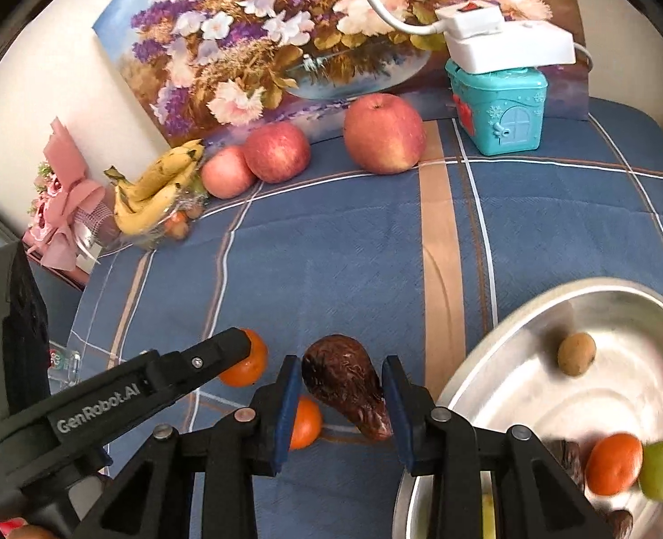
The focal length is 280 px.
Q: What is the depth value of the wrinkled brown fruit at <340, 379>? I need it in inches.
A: 5 inches.
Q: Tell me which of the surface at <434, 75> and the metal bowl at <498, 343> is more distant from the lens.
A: The surface at <434, 75>.
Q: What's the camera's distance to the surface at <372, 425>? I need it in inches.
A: 5 inches.
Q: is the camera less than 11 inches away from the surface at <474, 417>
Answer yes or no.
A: Yes.
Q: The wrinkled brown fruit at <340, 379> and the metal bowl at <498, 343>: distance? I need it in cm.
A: 8 centimetres.
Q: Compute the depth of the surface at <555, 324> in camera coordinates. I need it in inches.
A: 4 inches.
